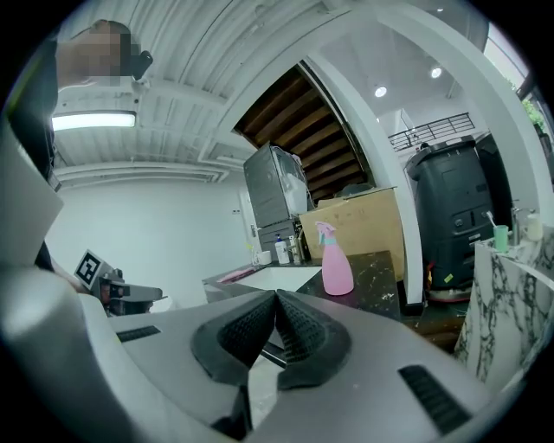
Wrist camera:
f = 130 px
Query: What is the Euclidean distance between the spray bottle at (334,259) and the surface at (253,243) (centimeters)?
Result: approximately 285.2 centimeters
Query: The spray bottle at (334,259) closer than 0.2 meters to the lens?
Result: no
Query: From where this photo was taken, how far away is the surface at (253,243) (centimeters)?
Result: approximately 305.8 centimeters
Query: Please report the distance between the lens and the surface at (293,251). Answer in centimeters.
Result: approximately 79.1 centimeters
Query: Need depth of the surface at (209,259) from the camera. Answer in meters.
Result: approximately 2.327 meters
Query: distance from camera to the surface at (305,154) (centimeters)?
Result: approximately 201.7 centimeters
